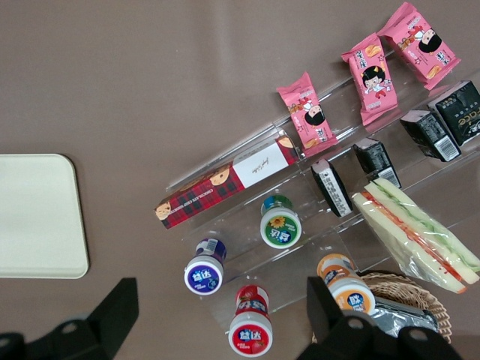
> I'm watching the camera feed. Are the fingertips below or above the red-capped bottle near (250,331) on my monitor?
The fingertips appear above the red-capped bottle near (250,331) in the shot.
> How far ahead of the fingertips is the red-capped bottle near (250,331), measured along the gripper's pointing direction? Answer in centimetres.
Roughly 17.9 centimetres ahead of the tips.
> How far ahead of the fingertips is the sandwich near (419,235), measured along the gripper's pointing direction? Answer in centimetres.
Roughly 17.4 centimetres ahead of the tips.
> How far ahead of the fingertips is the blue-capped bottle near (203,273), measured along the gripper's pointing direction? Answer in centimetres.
Roughly 23.9 centimetres ahead of the tips.
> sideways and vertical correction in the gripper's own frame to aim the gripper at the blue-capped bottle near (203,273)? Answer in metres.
Move the gripper 0.047 metres to the left and 0.109 metres down.
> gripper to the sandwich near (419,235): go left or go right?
I'd say right.
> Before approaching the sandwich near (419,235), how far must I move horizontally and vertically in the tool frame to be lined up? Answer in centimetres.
In the tool frame, pointing the fingers straight at the sandwich near (419,235) calls for a shift of 21.2 centimetres to the right and 3.2 centimetres down.
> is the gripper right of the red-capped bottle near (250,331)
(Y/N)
N
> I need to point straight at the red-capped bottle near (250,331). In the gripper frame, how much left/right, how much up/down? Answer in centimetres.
To center the red-capped bottle near (250,331) on the tool axis, the gripper moves 1.8 centimetres to the right and 15.6 centimetres down.
